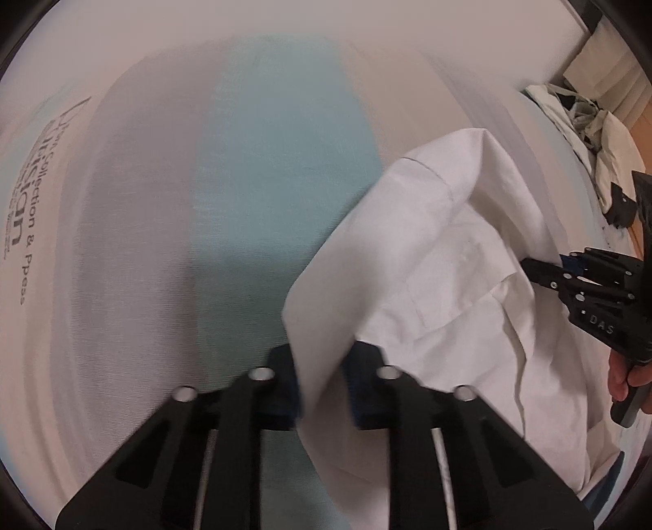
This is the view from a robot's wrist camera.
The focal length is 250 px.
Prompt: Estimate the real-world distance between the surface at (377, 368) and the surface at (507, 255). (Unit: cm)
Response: 13.7 cm

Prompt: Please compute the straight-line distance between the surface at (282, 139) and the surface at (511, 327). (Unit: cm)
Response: 22.4 cm

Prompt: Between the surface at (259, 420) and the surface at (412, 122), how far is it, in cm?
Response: 26.2 cm

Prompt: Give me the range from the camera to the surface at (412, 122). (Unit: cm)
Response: 20.8 cm

